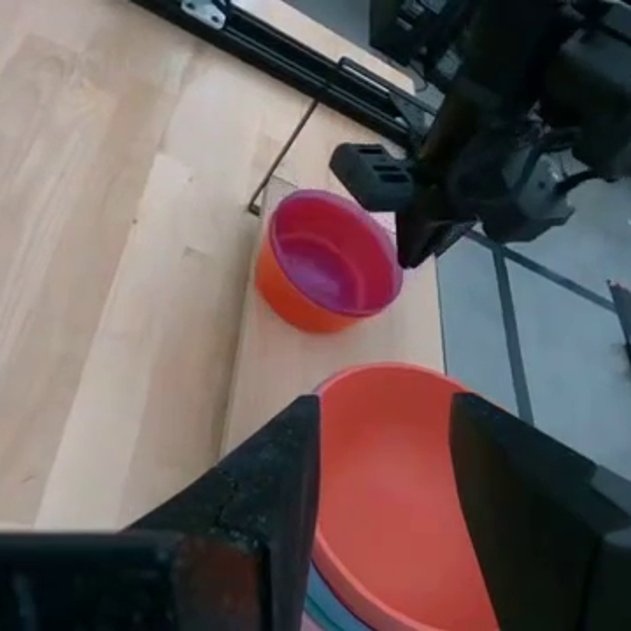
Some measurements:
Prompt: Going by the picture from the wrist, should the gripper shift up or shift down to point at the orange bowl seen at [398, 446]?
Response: down

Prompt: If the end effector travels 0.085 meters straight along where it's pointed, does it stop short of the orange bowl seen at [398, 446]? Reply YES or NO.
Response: YES

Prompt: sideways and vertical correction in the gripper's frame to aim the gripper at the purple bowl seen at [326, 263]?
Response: left 0.013 meters, then down 0.073 meters

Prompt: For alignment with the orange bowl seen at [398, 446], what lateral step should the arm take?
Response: right 0.031 meters

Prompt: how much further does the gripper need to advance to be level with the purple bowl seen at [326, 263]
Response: 0.390 meters

